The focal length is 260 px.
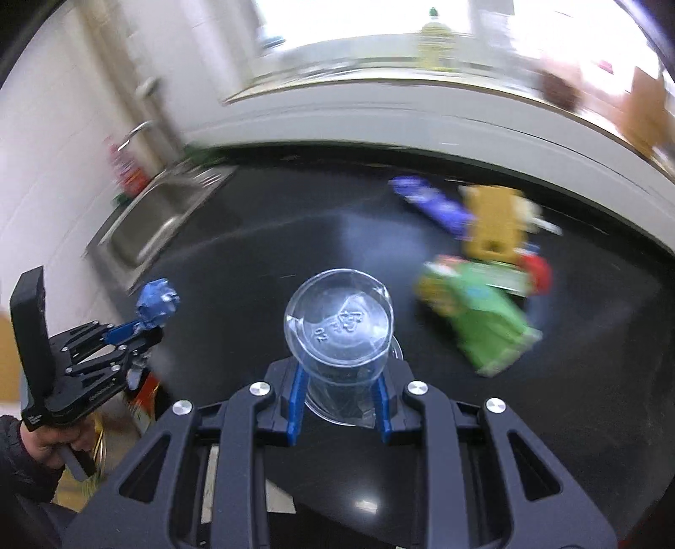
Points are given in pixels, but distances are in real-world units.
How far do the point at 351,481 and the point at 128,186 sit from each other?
1.13 meters

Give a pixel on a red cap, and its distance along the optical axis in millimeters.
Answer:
(538, 270), 227 millimeters

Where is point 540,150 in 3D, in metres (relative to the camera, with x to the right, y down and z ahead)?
(0.310, -0.198, 0.275)

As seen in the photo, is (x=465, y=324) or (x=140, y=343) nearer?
(x=140, y=343)

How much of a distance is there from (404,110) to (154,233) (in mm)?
940

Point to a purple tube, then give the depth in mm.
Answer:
(430,203), 355 mm

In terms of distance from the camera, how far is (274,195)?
1.560 feet

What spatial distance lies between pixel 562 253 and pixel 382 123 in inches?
14.30

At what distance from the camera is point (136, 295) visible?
41.5 cm

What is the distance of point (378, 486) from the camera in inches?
7.51

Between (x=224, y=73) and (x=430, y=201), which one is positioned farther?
(x=224, y=73)

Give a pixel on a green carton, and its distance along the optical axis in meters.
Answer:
[485,321], 0.222 meters

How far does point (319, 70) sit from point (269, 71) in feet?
0.59

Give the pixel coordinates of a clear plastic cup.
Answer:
(340, 325)

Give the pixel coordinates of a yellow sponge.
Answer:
(496, 224)

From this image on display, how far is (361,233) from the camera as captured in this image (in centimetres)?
37.0

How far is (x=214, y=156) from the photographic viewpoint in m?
0.66

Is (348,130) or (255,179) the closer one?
(348,130)

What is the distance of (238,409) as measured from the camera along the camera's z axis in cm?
6.8

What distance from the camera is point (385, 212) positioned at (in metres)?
0.39

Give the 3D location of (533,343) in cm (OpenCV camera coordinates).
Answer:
(22.2, 7.4, 22.9)

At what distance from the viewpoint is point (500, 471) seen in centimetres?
4.1
